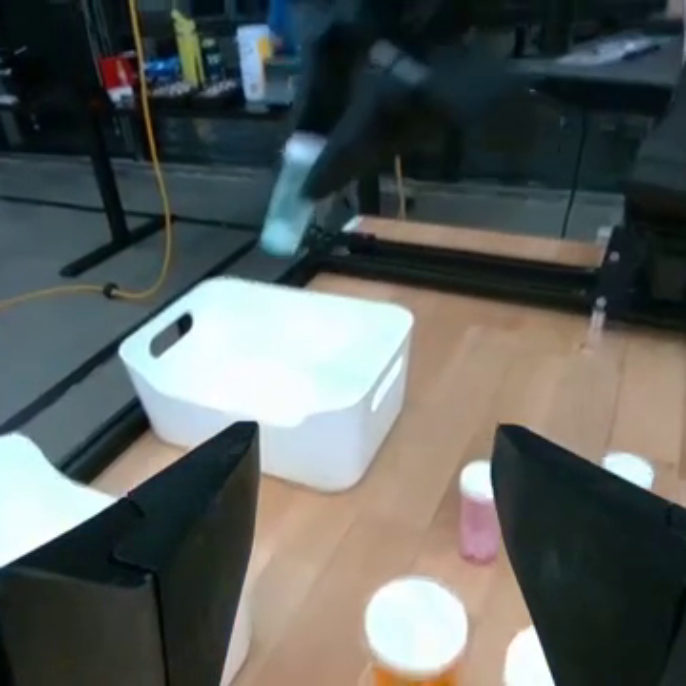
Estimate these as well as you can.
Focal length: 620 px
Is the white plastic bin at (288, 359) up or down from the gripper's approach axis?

In the gripper's frame, the vertical direction toward the white plastic bin at (288, 359) is down.

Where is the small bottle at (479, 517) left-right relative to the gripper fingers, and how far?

Measured sideways from the fingers, the position of the small bottle at (479, 517) is 3.1 inches to the right.

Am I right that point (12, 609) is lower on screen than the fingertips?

Yes.

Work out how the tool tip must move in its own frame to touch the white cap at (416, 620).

In the end effector's frame, the offset from the fingertips to the white cap at (416, 620) is 1.3 inches to the right, 6.1 inches down and 4.8 inches forward.

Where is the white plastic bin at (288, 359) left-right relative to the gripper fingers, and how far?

Measured sideways from the fingers, the position of the white plastic bin at (288, 359) is 1.6 inches to the left.

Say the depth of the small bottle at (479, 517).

The camera sees the small bottle at (479, 517) at a depth of 14.0 inches.

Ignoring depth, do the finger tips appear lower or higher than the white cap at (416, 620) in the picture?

In the picture, the finger tips appear higher than the white cap at (416, 620).

